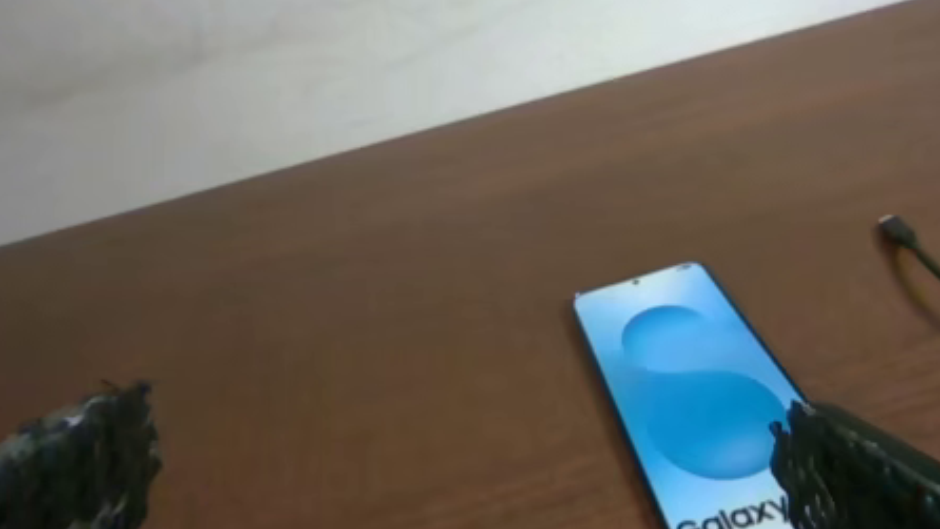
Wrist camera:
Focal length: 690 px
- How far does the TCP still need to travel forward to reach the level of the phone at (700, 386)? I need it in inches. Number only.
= 6.5
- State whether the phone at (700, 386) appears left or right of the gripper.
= right
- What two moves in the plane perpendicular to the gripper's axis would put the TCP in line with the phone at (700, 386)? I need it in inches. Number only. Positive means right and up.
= 3.9, -5.5
